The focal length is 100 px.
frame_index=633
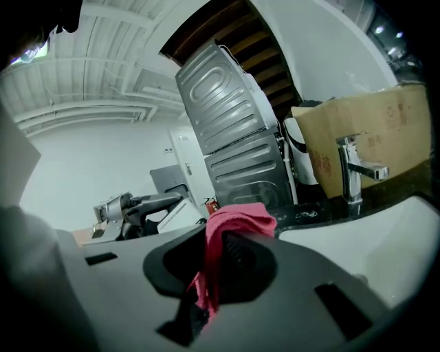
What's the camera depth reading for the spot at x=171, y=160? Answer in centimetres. 214.5 cm from the camera.
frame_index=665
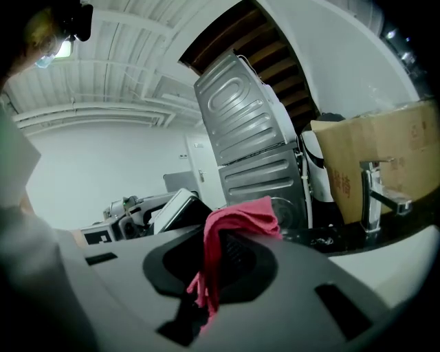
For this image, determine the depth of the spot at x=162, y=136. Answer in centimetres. I'd estimate 202.5 cm.
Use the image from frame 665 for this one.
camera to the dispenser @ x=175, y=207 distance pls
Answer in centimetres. The depth is 11.3 cm.
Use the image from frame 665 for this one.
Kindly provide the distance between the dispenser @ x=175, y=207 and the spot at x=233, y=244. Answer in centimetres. Roughly 7.3 cm.
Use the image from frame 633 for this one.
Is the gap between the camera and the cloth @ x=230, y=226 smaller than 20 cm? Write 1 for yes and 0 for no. 1
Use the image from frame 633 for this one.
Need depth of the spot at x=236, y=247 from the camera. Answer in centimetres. Somewhere near 7.6 cm.
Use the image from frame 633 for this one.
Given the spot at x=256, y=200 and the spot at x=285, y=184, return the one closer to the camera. It's the spot at x=285, y=184.
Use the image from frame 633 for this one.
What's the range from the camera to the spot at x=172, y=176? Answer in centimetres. It's about 187.3 cm away.
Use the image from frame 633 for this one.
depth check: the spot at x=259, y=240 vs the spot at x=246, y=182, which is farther The spot at x=246, y=182 sits farther back.
